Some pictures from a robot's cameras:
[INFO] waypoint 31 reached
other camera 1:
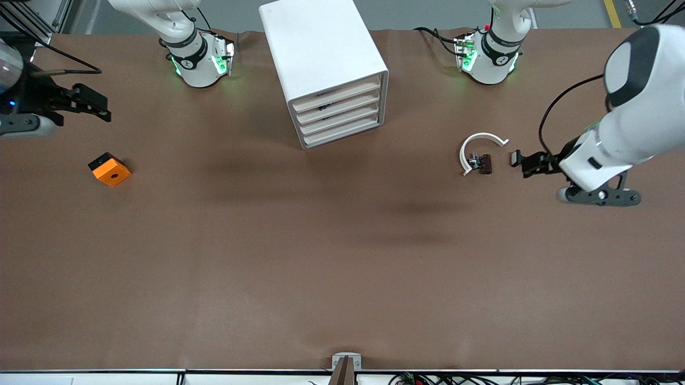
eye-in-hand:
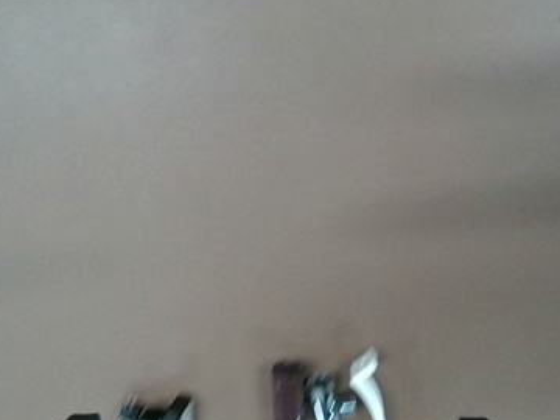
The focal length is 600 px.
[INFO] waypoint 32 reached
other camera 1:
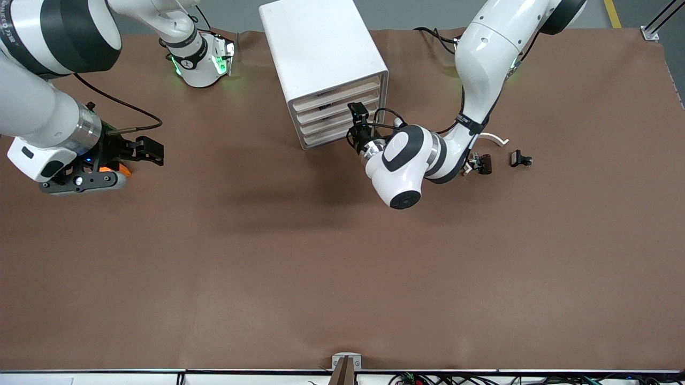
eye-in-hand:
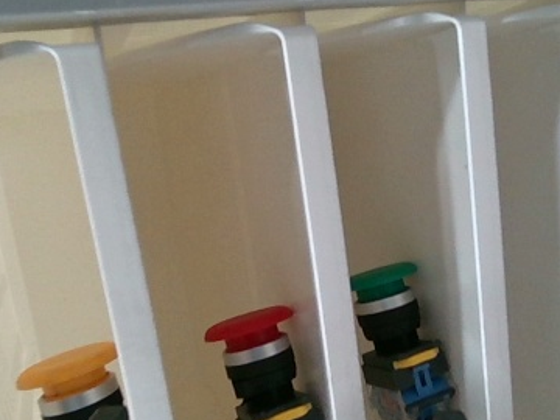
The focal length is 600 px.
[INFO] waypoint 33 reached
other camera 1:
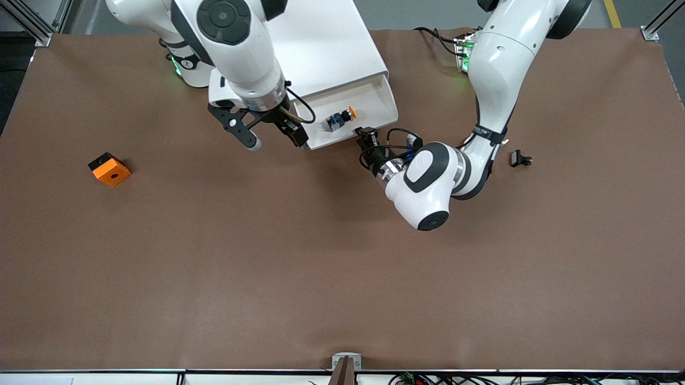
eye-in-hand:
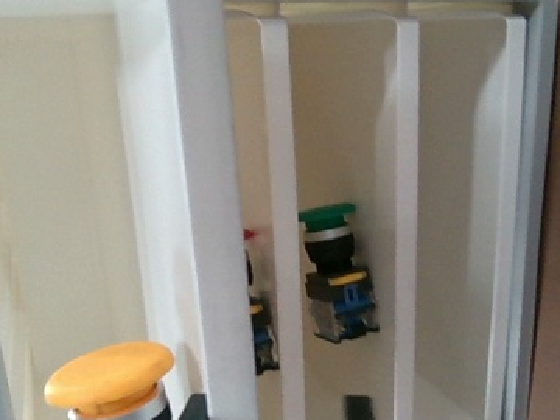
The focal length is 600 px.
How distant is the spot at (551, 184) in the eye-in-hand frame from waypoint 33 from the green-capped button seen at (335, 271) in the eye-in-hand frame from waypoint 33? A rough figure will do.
5 in
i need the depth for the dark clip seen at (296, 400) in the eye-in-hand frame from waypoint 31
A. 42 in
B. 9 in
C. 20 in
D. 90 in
C.
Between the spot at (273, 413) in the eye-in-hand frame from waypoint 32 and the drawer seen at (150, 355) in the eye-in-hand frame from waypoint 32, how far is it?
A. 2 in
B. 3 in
B.
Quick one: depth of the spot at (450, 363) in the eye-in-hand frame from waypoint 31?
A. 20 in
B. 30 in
A.
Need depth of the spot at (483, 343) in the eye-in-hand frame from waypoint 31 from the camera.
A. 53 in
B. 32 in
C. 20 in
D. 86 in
C.
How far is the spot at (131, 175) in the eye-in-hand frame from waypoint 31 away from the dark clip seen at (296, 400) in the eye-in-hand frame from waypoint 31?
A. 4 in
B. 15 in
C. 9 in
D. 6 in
C.
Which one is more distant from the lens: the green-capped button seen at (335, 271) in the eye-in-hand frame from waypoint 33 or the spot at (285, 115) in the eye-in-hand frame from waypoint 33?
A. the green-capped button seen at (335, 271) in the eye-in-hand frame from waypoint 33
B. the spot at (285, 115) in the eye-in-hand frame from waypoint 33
A.
